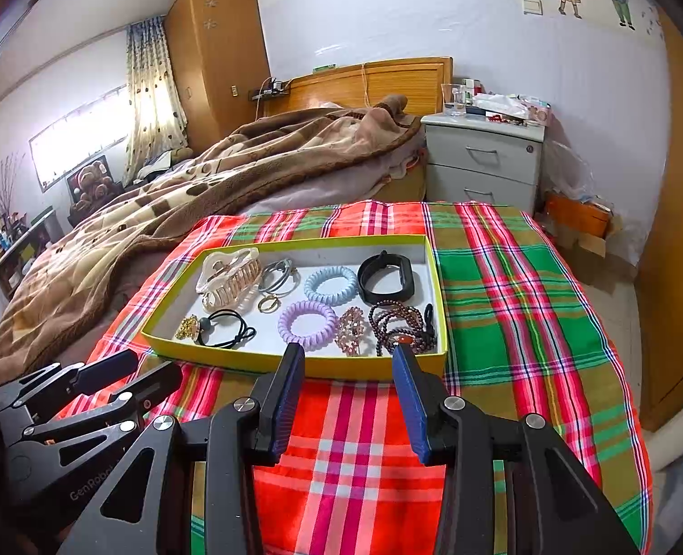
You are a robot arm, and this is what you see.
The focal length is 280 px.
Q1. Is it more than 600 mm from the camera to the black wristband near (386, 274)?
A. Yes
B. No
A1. B.

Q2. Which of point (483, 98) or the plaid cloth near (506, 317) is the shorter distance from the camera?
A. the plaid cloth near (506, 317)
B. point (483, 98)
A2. A.

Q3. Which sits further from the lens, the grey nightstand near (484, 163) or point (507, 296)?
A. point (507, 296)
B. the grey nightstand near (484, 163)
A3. B.

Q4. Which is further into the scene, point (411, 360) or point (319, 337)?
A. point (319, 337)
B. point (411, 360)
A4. A.

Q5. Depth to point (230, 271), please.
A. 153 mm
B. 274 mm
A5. B.

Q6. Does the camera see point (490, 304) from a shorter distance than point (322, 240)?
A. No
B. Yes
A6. B.

